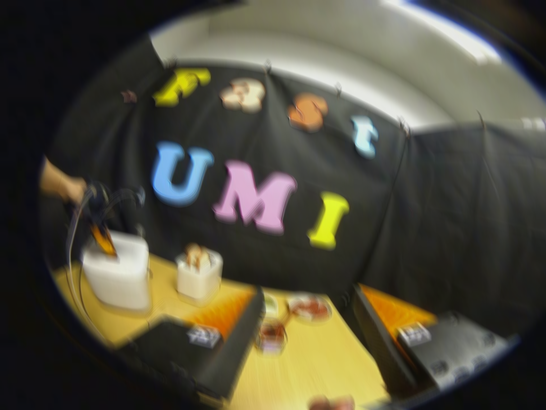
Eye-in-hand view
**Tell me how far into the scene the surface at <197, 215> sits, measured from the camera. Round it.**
88 centimetres

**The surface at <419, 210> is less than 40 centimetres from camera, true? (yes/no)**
no

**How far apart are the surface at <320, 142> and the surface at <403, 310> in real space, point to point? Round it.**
101 centimetres

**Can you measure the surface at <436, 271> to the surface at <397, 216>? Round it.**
46 centimetres

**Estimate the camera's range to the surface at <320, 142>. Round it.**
95 centimetres

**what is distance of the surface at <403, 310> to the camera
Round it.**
7 centimetres

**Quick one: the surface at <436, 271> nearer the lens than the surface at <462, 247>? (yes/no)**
no

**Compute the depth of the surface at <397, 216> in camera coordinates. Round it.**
91 centimetres

